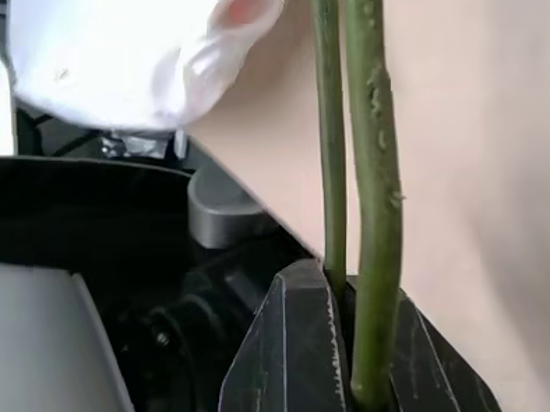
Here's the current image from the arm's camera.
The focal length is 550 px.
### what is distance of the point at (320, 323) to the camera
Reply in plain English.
The distance from the camera to the point at (320, 323) is 6.9 centimetres.

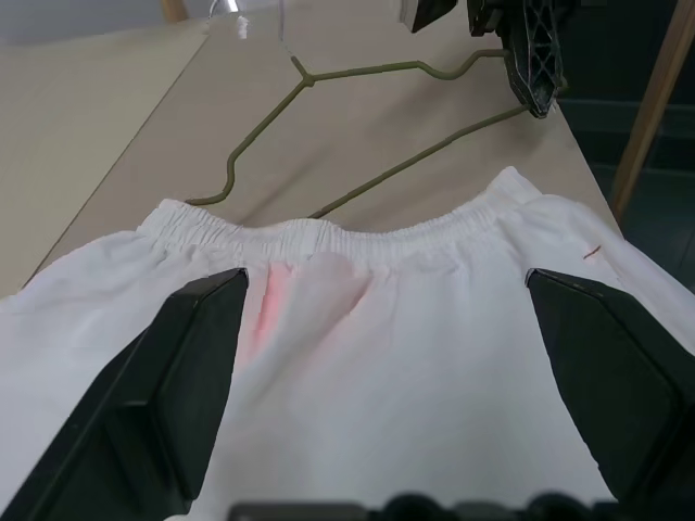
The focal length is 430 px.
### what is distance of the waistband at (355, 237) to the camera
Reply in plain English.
The distance from the camera to the waistband at (355, 237) is 24.9 centimetres.

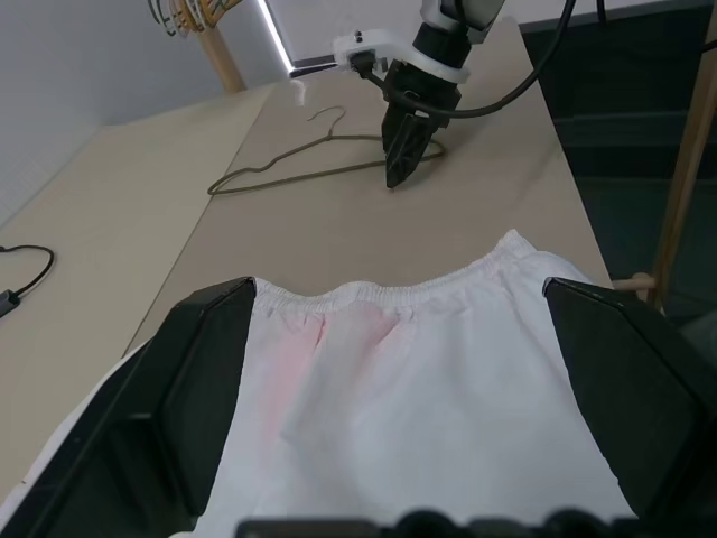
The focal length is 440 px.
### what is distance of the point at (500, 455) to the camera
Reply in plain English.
The distance from the camera to the point at (500, 455) is 21.8 centimetres.

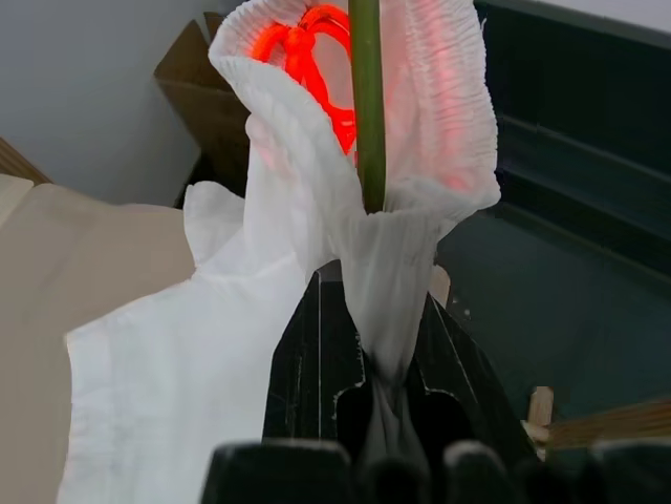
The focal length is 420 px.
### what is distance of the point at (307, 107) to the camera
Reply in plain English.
The distance from the camera to the point at (307, 107) is 7.9 centimetres.

